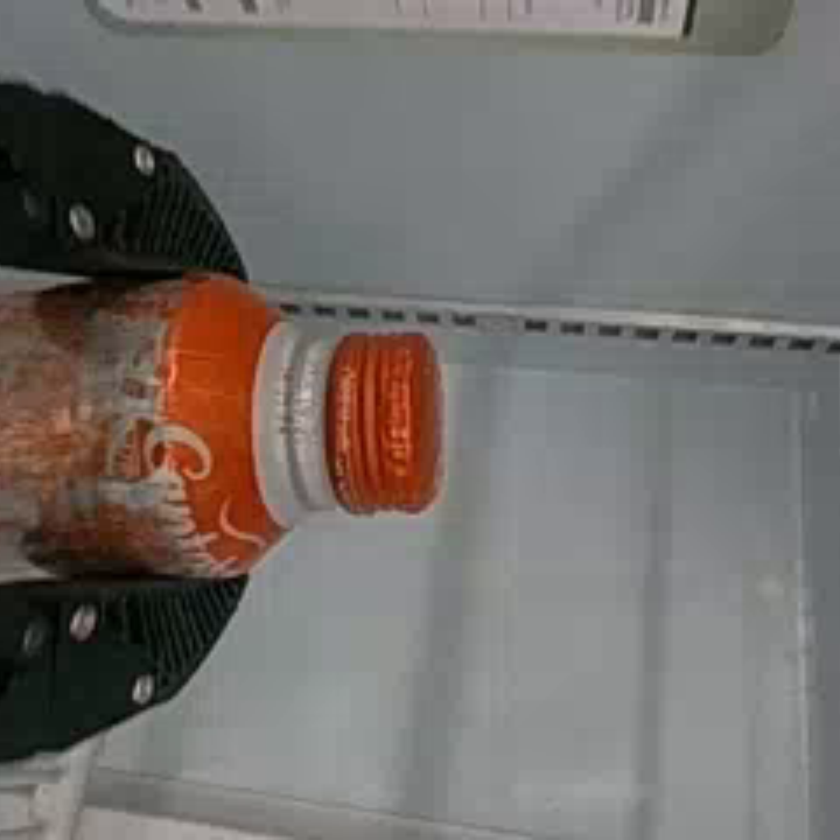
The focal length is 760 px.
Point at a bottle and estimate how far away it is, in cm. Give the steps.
Location: (106, 428)
Endpoints: (142, 290), (150, 573)
Span in pixels = sqrt((150 - 142)^2 + (573 - 290)^2) = 283 px
True span ≈ 5.1 cm
Distance = focal length * true span / span in pixels = 760 * 5.1 / 283 = 13.7 cm
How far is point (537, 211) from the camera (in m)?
0.237
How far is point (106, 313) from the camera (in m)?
0.133
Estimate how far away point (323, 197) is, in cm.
24.4
